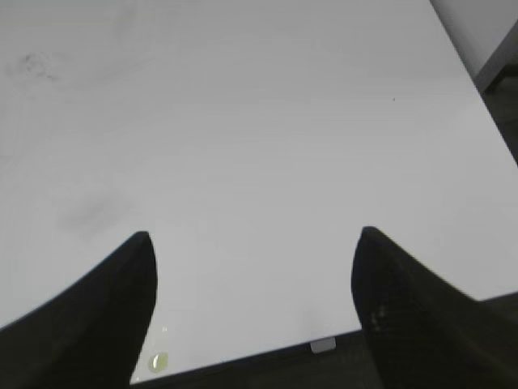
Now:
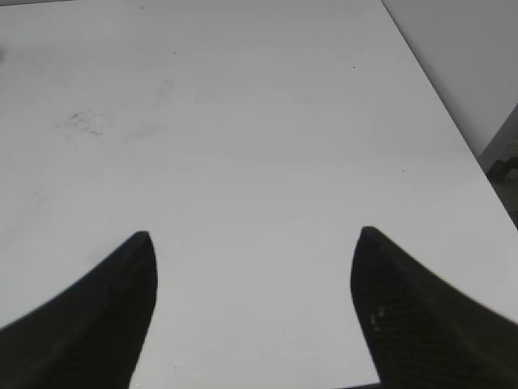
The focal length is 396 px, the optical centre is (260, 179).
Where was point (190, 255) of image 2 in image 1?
[171, 209]
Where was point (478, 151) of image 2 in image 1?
[475, 71]
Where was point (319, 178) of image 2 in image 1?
[304, 115]
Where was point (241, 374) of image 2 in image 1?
[232, 326]
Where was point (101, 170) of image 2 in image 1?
[64, 121]
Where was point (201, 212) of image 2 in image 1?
[179, 162]
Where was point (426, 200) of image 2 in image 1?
[419, 132]
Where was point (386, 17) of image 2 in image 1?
out of view
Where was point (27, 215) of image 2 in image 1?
out of view
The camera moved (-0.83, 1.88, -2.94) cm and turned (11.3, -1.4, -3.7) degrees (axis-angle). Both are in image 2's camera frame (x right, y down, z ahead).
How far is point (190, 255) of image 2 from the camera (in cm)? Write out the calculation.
Same point in image 1: (171, 209)
Lens distortion: small
With the camera's turn undone = (171, 209) rotated by (-11.3, 1.4, 3.7) degrees = (174, 284)
Parallax in y = 284 - 255 = 29 px
Pixels from centre = 284 - 179 = 105 px
Depth = (focal length · move down - pixels from centre · move ahead) / parallax = (396 · 1.88 - 105 · (-2.94)) / 29 = (744.48 - (-308.7)) / 29 = 1053.18 / 29 = 36.3 cm
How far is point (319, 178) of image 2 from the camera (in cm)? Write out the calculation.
Same point in image 1: (304, 115)
Lens distortion: small
With the camera's turn undone = (304, 115) rotated by (-11.3, 1.4, 3.7) degrees = (315, 197)
Parallax in y = 197 - 178 = 19 px
Pixels from centre = 197 - 179 = 18 px
Depth = (focal length · move down - pixels from centre · move ahead) / parallax = (396 · 1.88 - 18 · (-2.94)) / 19 = (744.48 - (-52.92)) / 19 = 797.4 / 19 = 42.0 cm
